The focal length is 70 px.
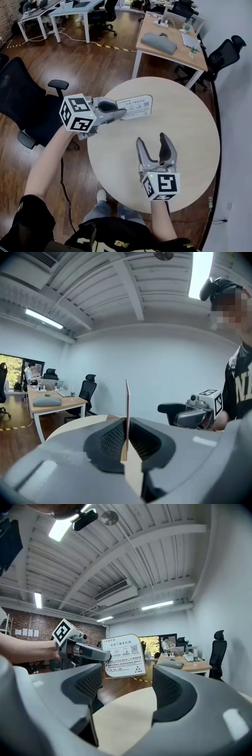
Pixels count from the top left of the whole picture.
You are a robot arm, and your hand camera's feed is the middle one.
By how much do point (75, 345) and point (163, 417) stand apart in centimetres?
358.6

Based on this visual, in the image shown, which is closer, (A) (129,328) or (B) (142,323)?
(B) (142,323)

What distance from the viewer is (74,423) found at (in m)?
0.506

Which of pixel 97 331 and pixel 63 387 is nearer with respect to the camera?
pixel 97 331

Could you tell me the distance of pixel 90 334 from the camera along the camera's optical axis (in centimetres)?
213.9

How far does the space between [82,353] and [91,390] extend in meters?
1.497

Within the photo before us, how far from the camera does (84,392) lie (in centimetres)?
154.7

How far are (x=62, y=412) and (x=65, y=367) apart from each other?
6.185 ft

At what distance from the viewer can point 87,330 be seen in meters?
2.133

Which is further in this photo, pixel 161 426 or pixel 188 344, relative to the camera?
pixel 188 344

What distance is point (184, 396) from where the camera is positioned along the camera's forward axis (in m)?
1.180

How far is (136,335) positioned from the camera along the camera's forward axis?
5.211 feet

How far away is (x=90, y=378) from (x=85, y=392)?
0.360 meters

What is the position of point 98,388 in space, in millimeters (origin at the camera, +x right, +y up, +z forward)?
(-725, -275, 1861)

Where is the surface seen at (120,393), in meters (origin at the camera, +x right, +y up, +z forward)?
(-0.114, -0.346, 1.630)

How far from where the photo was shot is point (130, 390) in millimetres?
1558

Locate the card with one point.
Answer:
[128,410]

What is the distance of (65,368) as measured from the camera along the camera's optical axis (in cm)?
257.6
